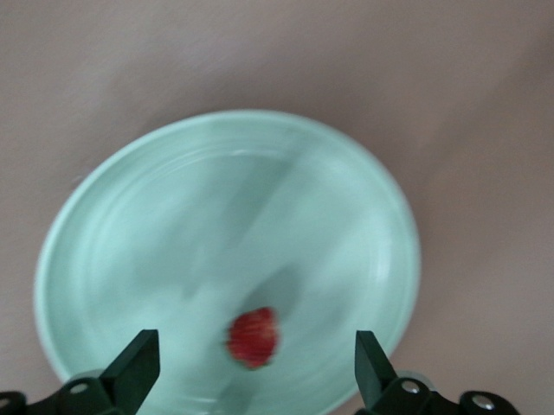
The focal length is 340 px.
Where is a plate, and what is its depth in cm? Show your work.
Pixel: (173, 216)
Edges: (38, 262), (419, 262)
Apparent size = 419 - 38 = 381 px
Real size ~ 19.5 cm
Depth = focal length * real size / apparent size = 340 * 19.5 / 381 = 17.4 cm
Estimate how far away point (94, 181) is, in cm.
15.1
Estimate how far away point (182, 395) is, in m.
0.199
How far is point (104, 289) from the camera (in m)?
0.173
